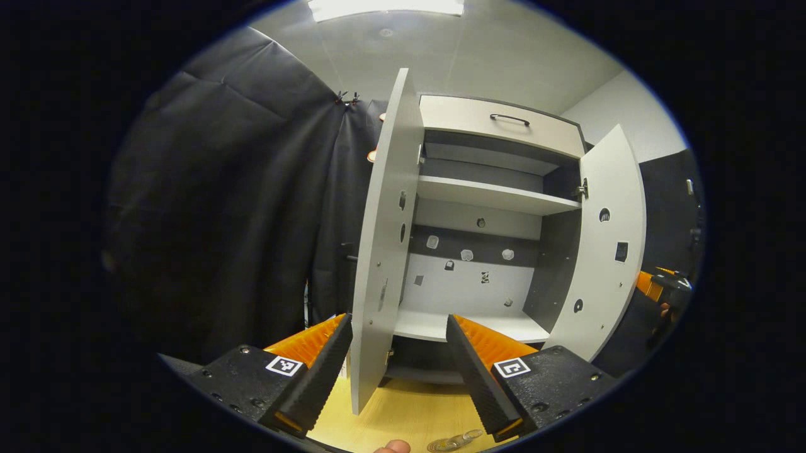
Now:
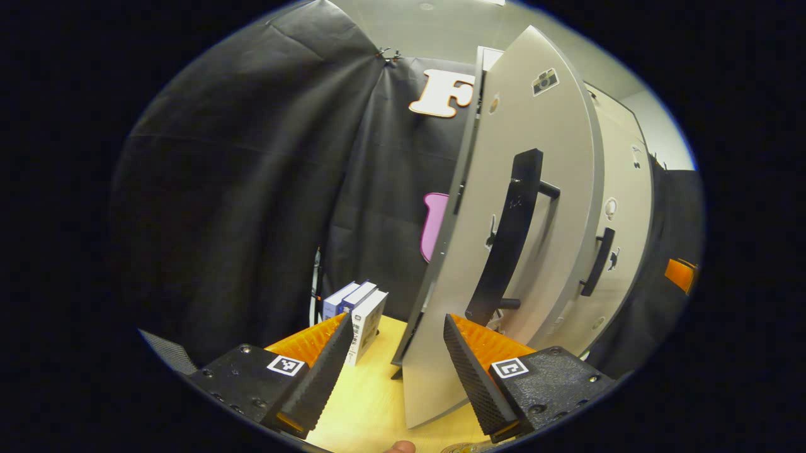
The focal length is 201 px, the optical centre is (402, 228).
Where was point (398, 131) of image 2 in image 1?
[360, 180]
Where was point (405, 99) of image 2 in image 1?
[364, 149]
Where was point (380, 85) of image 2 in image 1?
[342, 134]
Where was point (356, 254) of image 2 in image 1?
[336, 291]
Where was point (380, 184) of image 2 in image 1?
[350, 231]
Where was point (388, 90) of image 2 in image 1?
[349, 138]
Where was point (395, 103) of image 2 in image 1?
[356, 153]
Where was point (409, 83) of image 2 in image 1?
[367, 131]
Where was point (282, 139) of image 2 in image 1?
[263, 204]
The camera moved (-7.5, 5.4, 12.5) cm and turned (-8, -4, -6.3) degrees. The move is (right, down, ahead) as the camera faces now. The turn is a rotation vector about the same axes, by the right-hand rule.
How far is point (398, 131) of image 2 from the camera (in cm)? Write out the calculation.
Same point in image 1: (360, 180)
Lens distortion: too large to triangulate
Depth ~ 65.9 cm
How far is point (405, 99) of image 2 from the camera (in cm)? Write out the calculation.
Same point in image 1: (364, 149)
Lens distortion: too large to triangulate
Depth ~ 64.9 cm
